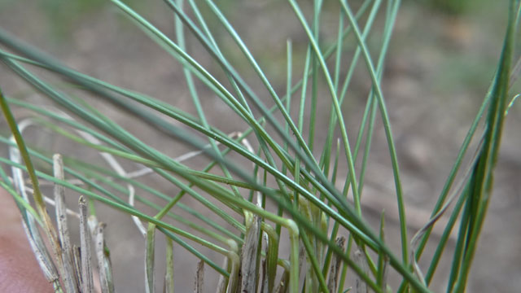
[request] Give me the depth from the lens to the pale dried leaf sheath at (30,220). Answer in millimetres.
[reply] approximately 137 mm
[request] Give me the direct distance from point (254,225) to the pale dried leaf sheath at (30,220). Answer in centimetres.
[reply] approximately 4.8 cm
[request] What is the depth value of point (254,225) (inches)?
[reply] approximately 4.6 in
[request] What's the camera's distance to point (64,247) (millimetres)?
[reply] approximately 126 mm
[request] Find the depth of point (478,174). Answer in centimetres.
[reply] approximately 10.9 cm
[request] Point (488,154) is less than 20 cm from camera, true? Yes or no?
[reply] yes
